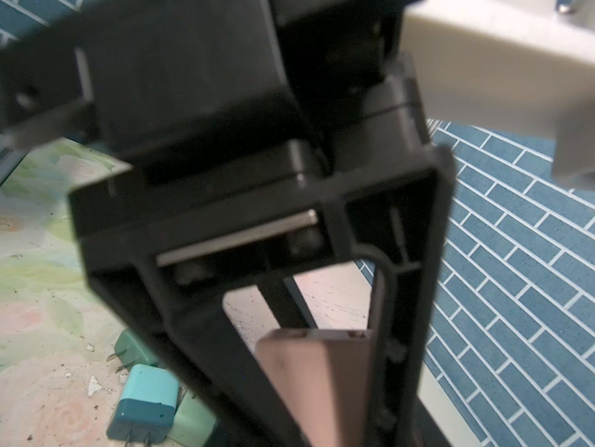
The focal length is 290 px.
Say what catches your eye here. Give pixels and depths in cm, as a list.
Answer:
- pink plug (316, 383): 7.5 cm

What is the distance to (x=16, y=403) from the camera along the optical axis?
223 millimetres

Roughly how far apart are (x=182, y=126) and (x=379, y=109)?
1.23 inches

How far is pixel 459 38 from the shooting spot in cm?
5.7

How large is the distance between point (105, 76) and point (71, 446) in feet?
0.903

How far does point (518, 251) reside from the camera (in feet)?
1.856

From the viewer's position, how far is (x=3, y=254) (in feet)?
1.004

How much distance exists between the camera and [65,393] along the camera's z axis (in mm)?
242

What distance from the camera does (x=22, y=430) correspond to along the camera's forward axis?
8.42 inches

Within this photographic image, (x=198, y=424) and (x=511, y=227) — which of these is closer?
(x=198, y=424)

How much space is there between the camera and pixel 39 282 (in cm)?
30.2

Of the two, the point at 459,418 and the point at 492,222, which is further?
the point at 492,222

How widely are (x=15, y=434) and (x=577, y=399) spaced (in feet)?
2.278

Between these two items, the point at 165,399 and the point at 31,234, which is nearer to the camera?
the point at 165,399

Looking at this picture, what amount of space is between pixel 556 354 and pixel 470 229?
0.274m

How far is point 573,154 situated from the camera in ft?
0.223

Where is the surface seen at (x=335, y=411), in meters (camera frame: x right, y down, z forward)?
(0.010, 0.044, 0.072)

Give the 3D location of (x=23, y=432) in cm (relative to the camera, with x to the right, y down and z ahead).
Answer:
(-18.4, 13.2, 21.3)
